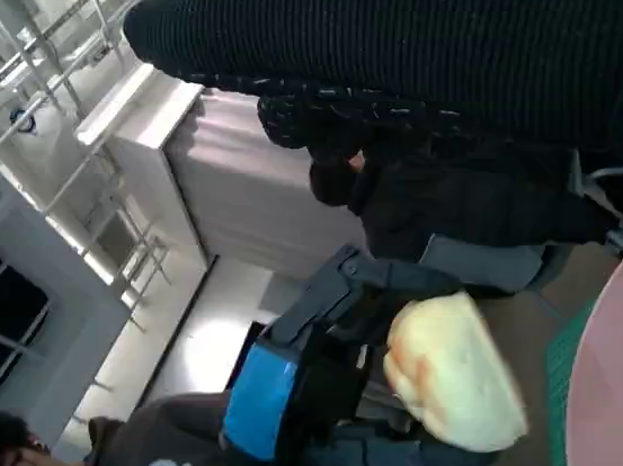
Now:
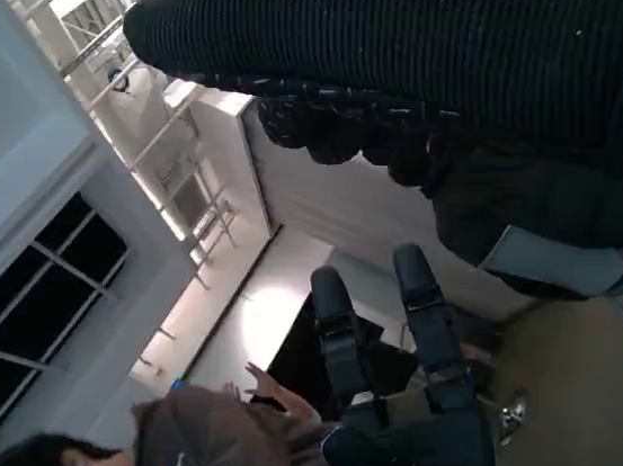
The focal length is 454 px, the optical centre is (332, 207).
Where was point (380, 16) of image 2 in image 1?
on the gripper
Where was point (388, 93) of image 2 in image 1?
on the gripper
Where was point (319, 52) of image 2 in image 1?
on the gripper
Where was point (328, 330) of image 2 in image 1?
moved
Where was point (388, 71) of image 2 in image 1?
on the gripper
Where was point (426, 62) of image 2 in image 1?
on the gripper
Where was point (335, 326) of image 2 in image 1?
moved
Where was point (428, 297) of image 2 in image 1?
moved
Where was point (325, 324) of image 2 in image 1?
moved
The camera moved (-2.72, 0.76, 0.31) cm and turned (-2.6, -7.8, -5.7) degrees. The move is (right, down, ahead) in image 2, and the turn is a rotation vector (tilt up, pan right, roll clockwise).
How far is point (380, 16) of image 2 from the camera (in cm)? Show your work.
Same point in image 1: it moves with the camera, so can't triangulate
Depth ≈ 5.7 cm
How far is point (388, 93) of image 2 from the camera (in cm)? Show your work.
Same point in image 1: it moves with the camera, so can't triangulate
Depth ≈ 6.1 cm
